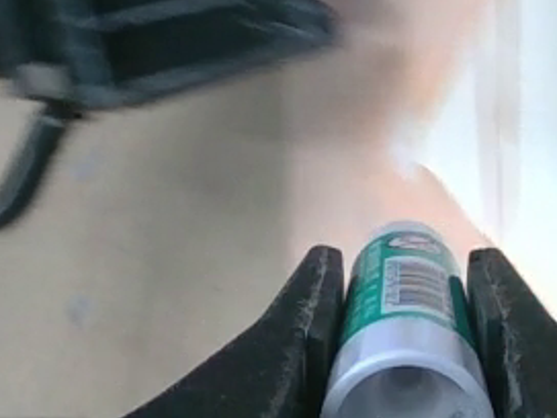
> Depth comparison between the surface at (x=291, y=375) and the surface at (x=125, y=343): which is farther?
the surface at (x=125, y=343)
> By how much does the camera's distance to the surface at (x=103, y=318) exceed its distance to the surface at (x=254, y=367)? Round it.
33 centimetres
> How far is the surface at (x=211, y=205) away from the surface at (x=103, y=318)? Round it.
9 centimetres
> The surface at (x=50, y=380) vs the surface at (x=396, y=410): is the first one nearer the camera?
nope
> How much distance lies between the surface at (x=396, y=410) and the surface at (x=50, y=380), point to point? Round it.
38 centimetres
